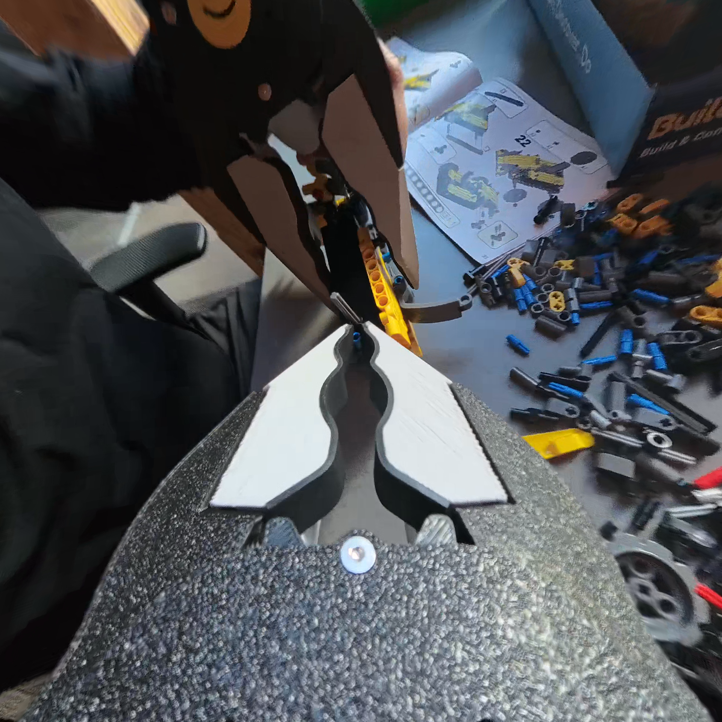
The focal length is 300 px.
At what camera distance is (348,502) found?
193mm

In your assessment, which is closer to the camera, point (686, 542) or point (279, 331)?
point (686, 542)

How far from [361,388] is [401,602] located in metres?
0.176

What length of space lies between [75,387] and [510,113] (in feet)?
1.376

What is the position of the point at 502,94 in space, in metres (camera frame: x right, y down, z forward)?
(0.124, -0.233, 0.264)

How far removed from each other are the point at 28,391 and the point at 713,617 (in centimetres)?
38.8

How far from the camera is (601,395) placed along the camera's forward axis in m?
0.168

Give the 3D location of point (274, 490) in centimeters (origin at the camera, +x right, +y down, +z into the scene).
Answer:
(-1.9, 2.8, 6.6)

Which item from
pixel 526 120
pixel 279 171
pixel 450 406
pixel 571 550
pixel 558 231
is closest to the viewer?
pixel 571 550

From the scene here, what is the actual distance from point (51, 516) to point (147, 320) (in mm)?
188

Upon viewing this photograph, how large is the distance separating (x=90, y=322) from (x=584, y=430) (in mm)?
374

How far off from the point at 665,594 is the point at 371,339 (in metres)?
0.158

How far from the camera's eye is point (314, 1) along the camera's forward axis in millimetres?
115

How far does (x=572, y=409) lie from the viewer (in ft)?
0.539

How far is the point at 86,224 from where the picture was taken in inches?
82.37

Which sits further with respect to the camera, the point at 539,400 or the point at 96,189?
the point at 96,189

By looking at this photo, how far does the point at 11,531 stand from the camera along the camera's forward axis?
0.194m

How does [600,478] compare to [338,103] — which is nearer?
[338,103]

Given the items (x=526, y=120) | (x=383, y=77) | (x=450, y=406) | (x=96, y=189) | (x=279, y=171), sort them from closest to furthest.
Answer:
1. (x=450, y=406)
2. (x=383, y=77)
3. (x=279, y=171)
4. (x=526, y=120)
5. (x=96, y=189)

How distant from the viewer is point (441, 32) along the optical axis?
35.7 centimetres

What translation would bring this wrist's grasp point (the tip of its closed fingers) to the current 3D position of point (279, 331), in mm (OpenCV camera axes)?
(-72, -12, 117)

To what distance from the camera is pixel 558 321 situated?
0.185 meters

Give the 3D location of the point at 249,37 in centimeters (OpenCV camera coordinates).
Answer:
(-4.5, -13.1, 12.3)

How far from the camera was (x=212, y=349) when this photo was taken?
0.363m

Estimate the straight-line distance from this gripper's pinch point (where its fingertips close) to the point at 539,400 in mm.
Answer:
114

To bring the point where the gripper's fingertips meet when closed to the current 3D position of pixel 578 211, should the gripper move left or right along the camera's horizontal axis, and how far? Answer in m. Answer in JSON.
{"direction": "right", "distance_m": 0.149}

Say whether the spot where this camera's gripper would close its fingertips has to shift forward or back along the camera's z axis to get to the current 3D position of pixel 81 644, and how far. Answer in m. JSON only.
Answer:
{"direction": "back", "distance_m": 0.108}
